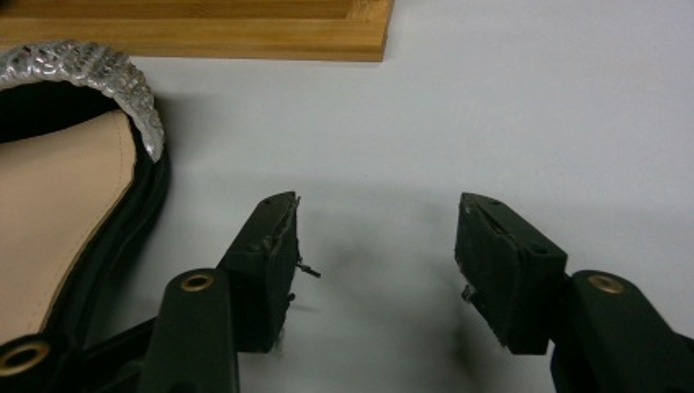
Next: the surface at (x=352, y=61) or the surface at (x=431, y=293), which is closer to the camera?
Answer:
surface at (x=431, y=293)
Camera-to-surface at (x=364, y=17) range (meters)? Leave out the unit.
Answer:
0.174
I want to know how far the surface at (x=319, y=323) is from the surface at (x=644, y=97). Measure in meters. Leave out the unit.
Answer:
0.152
What's the distance from my viewpoint to the surface at (x=644, y=97) (meters)? Leave out the unit.
Answer:
0.141
Distance of the surface at (x=184, y=226) relative to the surface at (x=431, y=293) (meters)? Leave out the unit.
Answer:
0.095
Which of the surface at (x=319, y=323) or the surface at (x=184, y=226) is the shorter distance from the camera?
Answer:
surface at (x=319, y=323)
